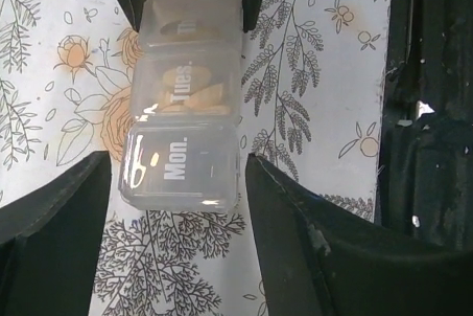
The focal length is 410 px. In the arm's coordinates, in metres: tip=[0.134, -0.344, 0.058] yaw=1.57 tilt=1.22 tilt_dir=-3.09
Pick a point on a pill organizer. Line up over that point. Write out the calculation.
Pill organizer: at (203, 20)
Spot straight below the gripper: (178, 163)
Gap right in the image ≈ 0.011 m
Gap up in the image ≈ 0.055 m
Image right, in the arm's axes = (cos(yaw), sin(yaw)) = (cos(1.57), sin(1.57)) = (0.001, 1.000)
Image up, in the arm's axes = (-sin(yaw), cos(yaw)) = (-1.000, 0.001)
Move = gap right × image right + gap up × image up = 0.011 × (0.001, 1.000) + 0.055 × (-1.000, 0.001) = (-0.055, 0.011) m
Target = tip + move = (0.134, -0.344) + (-0.055, 0.011) = (0.079, -0.333) m
Distance to move = √((-0.055)² + 0.011²) = 0.056 m
Lined up to begin with (within 0.02 m)? 0.056 ≥ 0.02, so no
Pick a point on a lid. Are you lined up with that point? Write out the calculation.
Lid: at (176, 167)
Spot straight below the gripper: (178, 163)
Gap right in the image ≈ 0.001 m
Gap up in the image ≈ -0.003 m
Image right, in the arm's axes = (cos(yaw), sin(yaw)) = (cos(1.57), sin(1.57)) = (0.001, 1.000)
Image up, in the arm's axes = (-sin(yaw), cos(yaw)) = (-1.000, 0.001)
Move = gap right × image right + gap up × image up = 0.001 × (0.001, 1.000) + (-0.003) × (-1.000, 0.001) = (0.003, 0.001) m
Target = tip + move = (0.134, -0.344) + (0.003, 0.001) = (0.137, -0.343) m
Distance to move = √(0.003² + 0.001²) = 0.003 m
Lined up (within 0.02 m)? 0.003 < 0.02, so yes
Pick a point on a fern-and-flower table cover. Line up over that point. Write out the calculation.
Fern-and-flower table cover: at (3, 39)
Spot straight below the gripper: (178, 163)
Gap right in the image ≈ -0.104 m
Gap up in the image ≈ 0.081 m
Image right, in the arm's axes = (cos(yaw), sin(yaw)) = (cos(1.57), sin(1.57)) = (0.001, 1.000)
Image up, in the arm's axes = (-sin(yaw), cos(yaw)) = (-1.000, 0.001)
Move = gap right × image right + gap up × image up = -0.104 × (0.001, 1.000) + 0.081 × (-1.000, 0.001) = (-0.081, -0.104) m
Target = tip + move = (0.134, -0.344) + (-0.081, -0.104) = (0.053, -0.448) m
Distance to move = √((-0.081)² + (-0.104)²) = 0.132 m
Lined up to begin with (within 0.02 m)? 0.132 ≥ 0.02, so no
